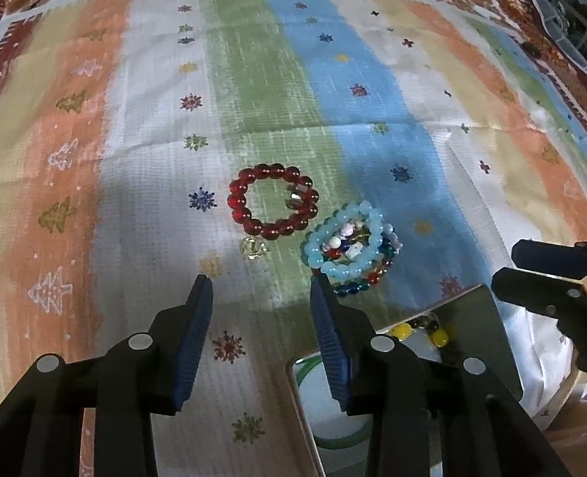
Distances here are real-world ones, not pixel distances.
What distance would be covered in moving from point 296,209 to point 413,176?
13.1cm

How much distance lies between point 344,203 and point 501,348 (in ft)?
0.577

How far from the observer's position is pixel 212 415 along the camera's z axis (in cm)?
18.0

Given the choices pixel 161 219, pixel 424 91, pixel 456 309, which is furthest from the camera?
pixel 424 91

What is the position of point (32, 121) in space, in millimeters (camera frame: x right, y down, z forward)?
(-281, -121, 239)

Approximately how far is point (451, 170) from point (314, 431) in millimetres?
286

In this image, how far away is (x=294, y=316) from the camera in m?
0.226

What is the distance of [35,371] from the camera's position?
0.058m

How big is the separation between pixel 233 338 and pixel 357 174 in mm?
181

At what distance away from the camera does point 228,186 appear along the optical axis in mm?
256

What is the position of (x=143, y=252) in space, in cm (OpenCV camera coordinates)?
(-11.1, 1.2, 21.7)

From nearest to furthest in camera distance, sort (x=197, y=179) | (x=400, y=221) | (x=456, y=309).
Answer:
(x=456, y=309), (x=197, y=179), (x=400, y=221)

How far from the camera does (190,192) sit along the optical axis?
0.246 meters

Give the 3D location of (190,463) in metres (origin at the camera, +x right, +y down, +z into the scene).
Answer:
(-0.061, 0.149, 0.160)

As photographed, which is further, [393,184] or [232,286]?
[393,184]

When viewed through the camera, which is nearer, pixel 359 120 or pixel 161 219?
pixel 161 219

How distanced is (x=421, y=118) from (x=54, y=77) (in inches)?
17.85

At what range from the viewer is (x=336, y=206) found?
270 millimetres

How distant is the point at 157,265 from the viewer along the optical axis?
0.707ft

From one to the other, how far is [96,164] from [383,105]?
0.309 meters

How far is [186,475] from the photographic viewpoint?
15.5cm

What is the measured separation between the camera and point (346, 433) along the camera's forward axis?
0.193m

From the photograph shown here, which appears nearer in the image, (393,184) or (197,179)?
(197,179)
